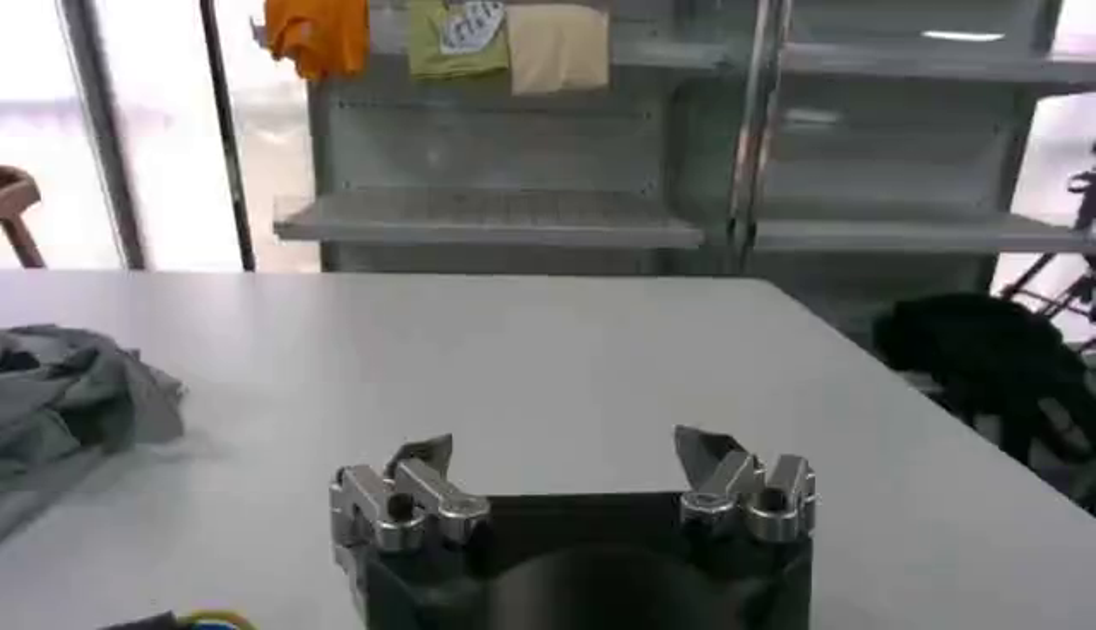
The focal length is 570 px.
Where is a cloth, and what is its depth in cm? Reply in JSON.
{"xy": [557, 33], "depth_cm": 107.1}
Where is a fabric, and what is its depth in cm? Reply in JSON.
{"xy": [458, 48], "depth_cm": 106.1}
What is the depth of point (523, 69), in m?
1.074
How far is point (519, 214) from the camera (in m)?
1.294
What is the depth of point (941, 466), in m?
0.346
